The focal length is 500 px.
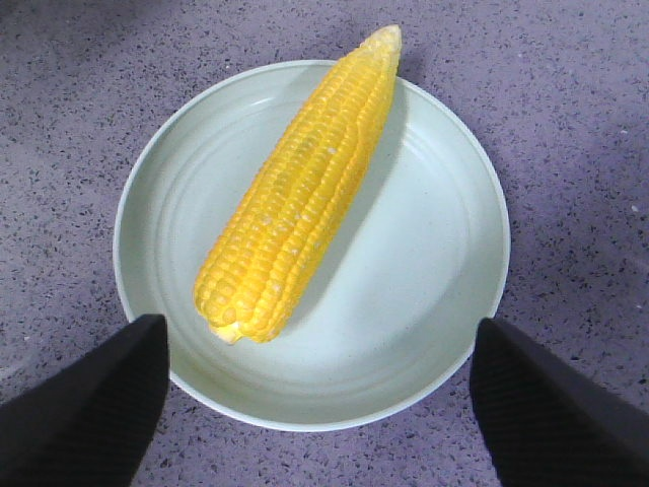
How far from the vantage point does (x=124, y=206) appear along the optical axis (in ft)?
0.843

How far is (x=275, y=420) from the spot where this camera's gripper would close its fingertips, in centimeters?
11.5

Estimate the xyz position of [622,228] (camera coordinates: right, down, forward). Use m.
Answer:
(0.164, 0.002, 0.275)

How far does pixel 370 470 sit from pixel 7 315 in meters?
0.202

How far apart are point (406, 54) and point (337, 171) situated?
131 mm

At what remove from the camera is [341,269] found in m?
0.264

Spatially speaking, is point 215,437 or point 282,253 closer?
point 282,253

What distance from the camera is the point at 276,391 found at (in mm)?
235

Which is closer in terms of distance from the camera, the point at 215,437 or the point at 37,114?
the point at 215,437

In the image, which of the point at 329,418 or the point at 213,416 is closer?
the point at 329,418

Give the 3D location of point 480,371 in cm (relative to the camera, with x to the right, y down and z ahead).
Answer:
(3.6, 3.4, 11.5)

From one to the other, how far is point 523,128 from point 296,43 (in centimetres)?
15.3

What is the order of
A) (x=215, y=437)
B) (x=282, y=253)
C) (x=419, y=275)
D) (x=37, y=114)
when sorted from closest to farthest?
(x=282, y=253), (x=215, y=437), (x=419, y=275), (x=37, y=114)

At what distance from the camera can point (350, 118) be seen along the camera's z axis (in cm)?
23.9

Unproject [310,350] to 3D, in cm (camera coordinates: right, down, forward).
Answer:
(-0.6, 6.3, 24.9)

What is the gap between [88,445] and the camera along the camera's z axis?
0.081 meters

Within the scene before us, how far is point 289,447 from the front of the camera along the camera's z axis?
0.784 feet

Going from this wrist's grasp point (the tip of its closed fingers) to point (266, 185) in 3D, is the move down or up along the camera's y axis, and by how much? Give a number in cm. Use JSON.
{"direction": "up", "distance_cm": 4.9}

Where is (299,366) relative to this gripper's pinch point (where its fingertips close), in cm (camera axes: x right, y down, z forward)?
(-1.1, 3.9, 12.4)

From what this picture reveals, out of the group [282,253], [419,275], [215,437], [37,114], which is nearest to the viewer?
[282,253]

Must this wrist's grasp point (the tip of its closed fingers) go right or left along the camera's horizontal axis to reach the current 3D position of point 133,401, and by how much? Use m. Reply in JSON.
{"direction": "left", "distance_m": 0.037}

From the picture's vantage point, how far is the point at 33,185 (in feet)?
0.958

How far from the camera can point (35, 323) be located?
0.263m

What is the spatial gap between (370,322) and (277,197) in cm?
8.2

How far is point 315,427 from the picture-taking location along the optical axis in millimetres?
216

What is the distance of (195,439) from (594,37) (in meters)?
0.337

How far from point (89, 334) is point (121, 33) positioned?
0.197 meters
